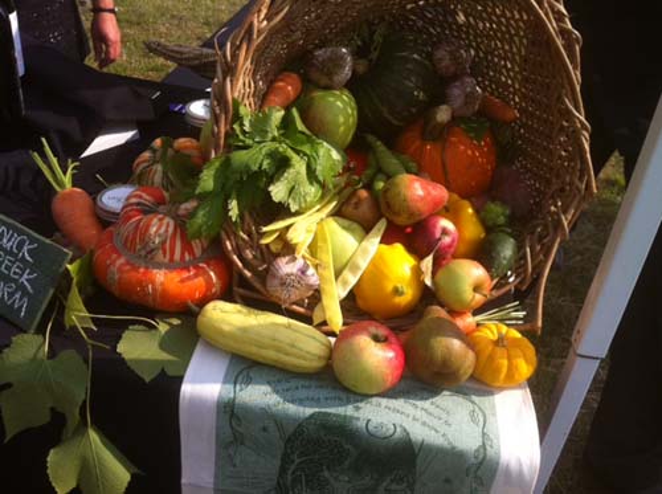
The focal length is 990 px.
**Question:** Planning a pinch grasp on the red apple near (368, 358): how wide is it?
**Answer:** roughly 7.8 cm

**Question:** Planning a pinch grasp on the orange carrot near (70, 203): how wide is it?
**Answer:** roughly 5.2 cm

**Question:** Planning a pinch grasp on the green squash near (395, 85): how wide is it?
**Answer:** roughly 13.0 cm

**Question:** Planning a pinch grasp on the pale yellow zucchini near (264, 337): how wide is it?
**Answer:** roughly 5.4 cm

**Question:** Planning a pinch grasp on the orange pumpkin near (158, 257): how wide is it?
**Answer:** roughly 14.9 cm

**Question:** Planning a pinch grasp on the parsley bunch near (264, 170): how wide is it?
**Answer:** roughly 17.6 cm

